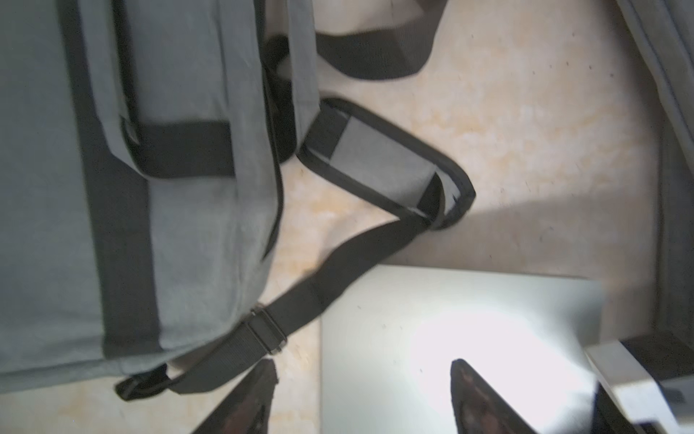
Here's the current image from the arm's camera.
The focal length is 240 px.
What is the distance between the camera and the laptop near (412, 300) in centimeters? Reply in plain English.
The depth at the laptop near (412, 300) is 22.2 cm.
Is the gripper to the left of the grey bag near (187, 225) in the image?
nope
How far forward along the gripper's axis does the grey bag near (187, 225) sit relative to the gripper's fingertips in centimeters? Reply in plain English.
The along-axis distance from the fingertips to the grey bag near (187, 225) works out to 7.9 cm.
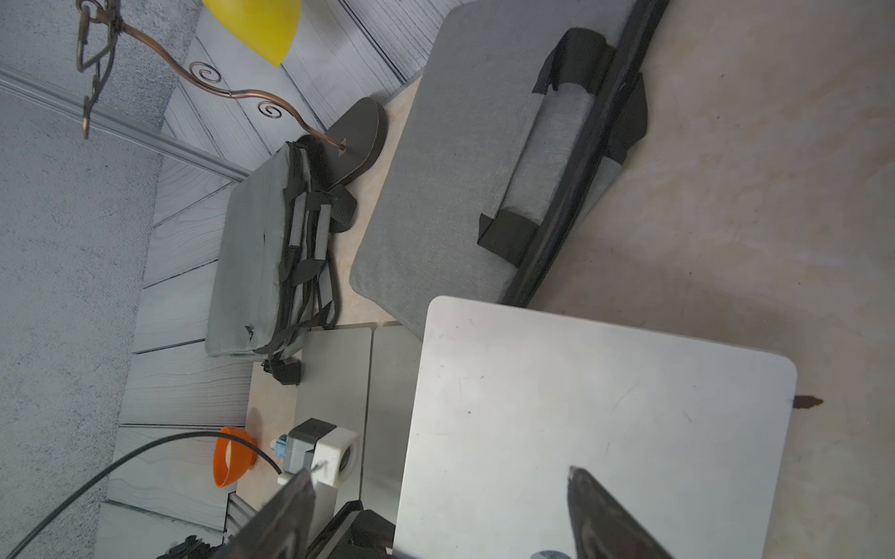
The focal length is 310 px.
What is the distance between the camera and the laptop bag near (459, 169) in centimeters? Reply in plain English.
The depth at the laptop bag near (459, 169) is 34.3 cm.
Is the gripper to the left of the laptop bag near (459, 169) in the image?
yep
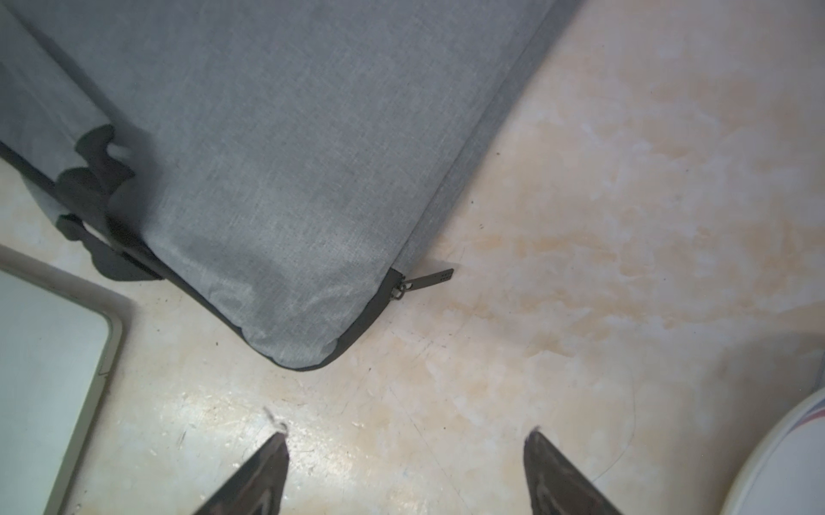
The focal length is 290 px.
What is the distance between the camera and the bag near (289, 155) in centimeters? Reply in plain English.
The depth at the bag near (289, 155) is 15.3 cm.
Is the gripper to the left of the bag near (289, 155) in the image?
nope
